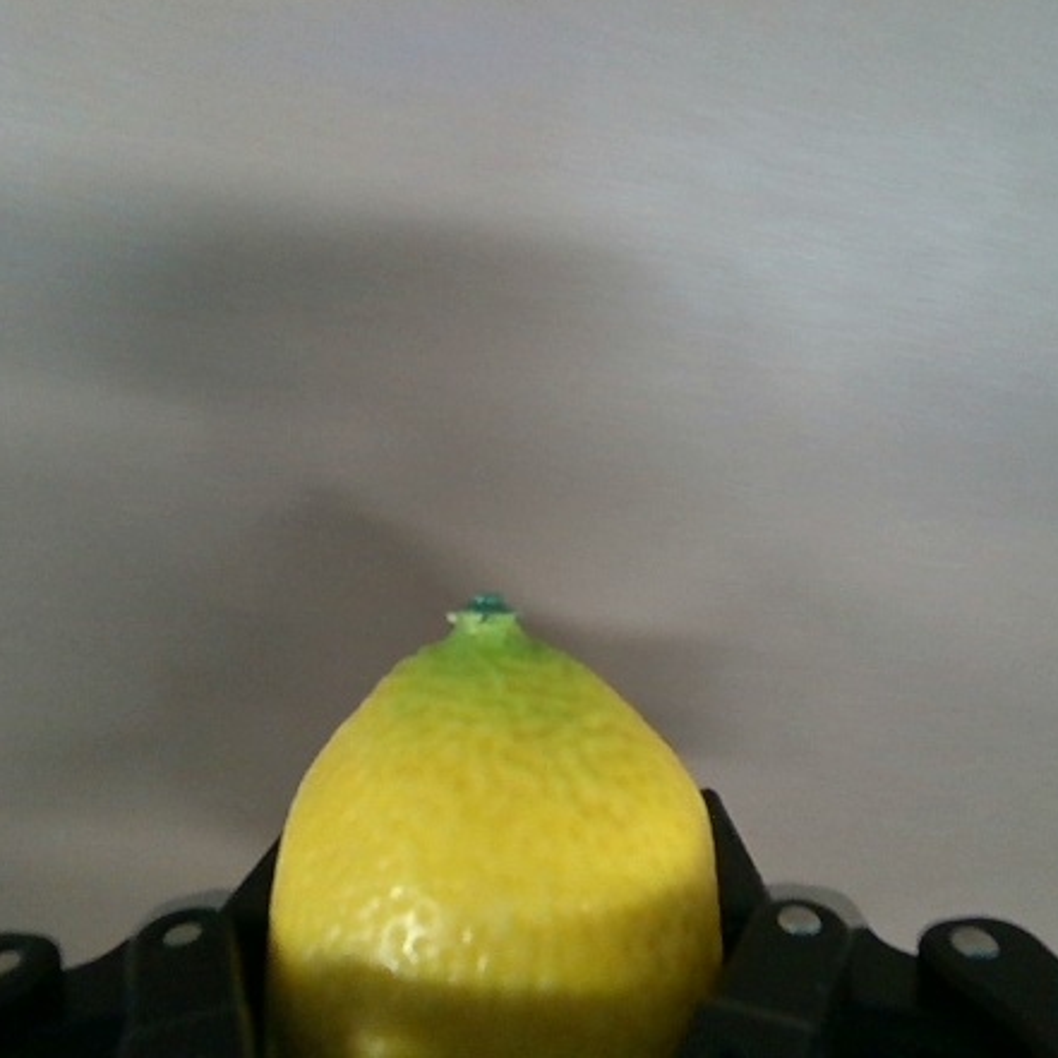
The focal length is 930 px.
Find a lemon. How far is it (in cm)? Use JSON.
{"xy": [493, 884], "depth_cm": 9.8}
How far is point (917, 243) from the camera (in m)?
0.18
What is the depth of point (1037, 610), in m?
0.20
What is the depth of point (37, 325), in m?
0.18
